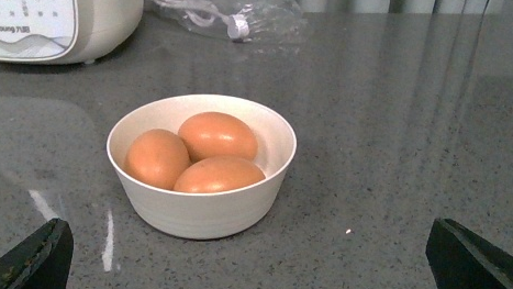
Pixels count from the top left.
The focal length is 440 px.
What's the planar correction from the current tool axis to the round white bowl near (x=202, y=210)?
1.1 cm left, 8.6 cm down
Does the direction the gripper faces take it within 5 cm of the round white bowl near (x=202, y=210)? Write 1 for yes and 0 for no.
0
